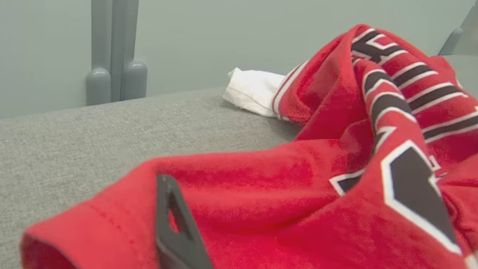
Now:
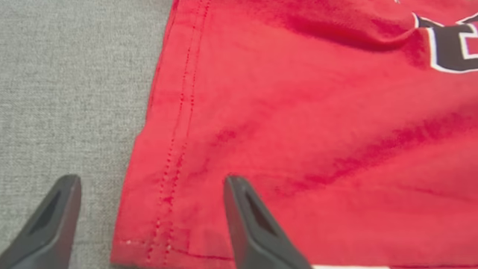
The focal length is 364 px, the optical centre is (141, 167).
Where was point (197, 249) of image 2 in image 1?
moved
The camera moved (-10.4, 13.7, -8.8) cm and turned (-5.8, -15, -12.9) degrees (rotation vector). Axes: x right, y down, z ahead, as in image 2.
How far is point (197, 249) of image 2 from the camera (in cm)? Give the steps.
Same point in image 1: it moved, so can't triangulate
Estimated depth ≈ 11.8 cm
